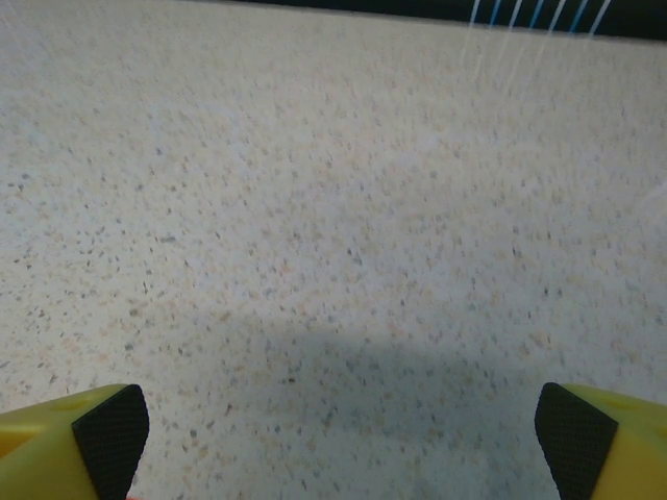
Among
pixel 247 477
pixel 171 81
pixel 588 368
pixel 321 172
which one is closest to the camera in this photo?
pixel 247 477

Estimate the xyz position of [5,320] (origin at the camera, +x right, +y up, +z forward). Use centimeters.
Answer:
(-15.3, -3.1, 18.7)

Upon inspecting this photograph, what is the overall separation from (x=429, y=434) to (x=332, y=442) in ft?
0.126

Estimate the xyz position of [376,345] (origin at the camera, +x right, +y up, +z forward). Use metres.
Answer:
(0.019, -0.041, 0.183)

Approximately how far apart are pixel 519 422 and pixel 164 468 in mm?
140

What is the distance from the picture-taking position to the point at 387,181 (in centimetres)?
24.6

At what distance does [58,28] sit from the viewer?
355 millimetres

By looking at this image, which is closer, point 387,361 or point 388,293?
point 387,361

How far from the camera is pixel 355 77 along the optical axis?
1.034 ft

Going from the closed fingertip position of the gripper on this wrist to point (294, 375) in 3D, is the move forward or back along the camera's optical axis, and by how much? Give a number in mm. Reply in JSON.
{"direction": "forward", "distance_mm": 81}

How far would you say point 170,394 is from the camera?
0.168 metres

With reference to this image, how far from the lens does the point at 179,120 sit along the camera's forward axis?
27.9 centimetres

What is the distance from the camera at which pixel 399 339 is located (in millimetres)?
185

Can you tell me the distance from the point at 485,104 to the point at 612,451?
0.908 ft

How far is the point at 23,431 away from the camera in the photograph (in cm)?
6.9

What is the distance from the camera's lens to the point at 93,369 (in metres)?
0.174

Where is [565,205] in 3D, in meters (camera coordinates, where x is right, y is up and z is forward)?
(0.135, 0.028, 0.237)

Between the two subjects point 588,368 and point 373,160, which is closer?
point 588,368

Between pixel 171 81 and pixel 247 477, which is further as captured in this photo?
pixel 171 81

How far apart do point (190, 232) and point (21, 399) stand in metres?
0.103

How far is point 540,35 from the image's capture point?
1.192ft

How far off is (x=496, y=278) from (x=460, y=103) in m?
0.153

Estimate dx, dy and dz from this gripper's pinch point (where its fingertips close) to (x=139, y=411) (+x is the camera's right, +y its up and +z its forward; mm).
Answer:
(-45, -1, -3)

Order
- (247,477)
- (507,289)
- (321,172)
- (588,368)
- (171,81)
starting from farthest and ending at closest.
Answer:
1. (171,81)
2. (321,172)
3. (507,289)
4. (588,368)
5. (247,477)

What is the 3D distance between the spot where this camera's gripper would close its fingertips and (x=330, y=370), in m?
0.084

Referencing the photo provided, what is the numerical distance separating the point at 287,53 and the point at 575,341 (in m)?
0.295

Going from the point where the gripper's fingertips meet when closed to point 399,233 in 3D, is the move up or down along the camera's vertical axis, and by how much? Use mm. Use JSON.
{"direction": "up", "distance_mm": 46}
